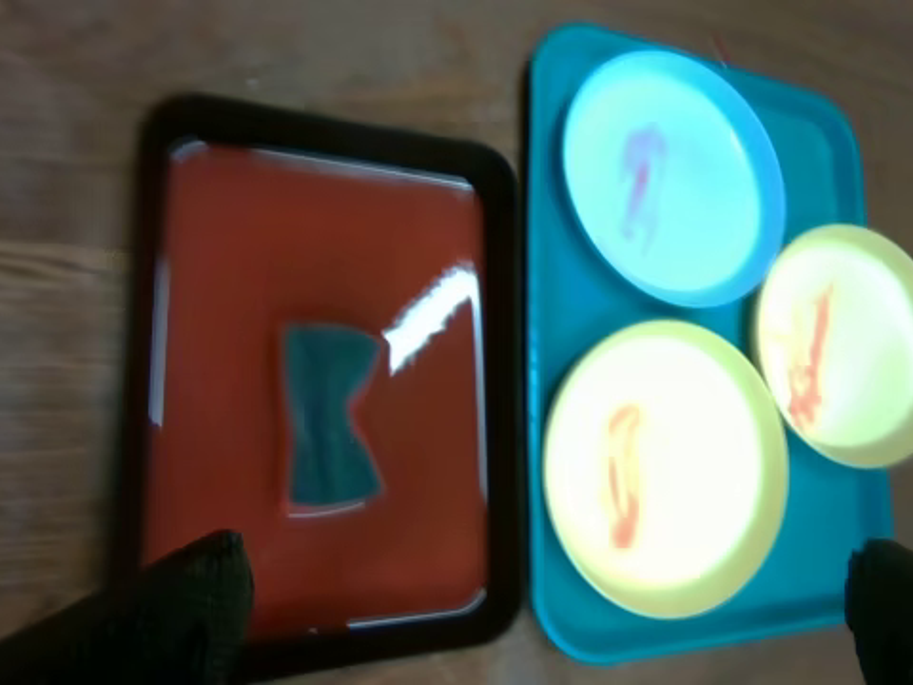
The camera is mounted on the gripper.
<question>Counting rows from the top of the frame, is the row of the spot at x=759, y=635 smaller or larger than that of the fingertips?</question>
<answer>larger</answer>
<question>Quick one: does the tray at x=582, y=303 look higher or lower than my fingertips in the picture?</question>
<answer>higher</answer>
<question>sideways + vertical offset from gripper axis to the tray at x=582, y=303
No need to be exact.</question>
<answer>0.02 meters to the right; 0.08 meters down</answer>
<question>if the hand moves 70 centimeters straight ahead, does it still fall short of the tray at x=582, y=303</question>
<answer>no</answer>
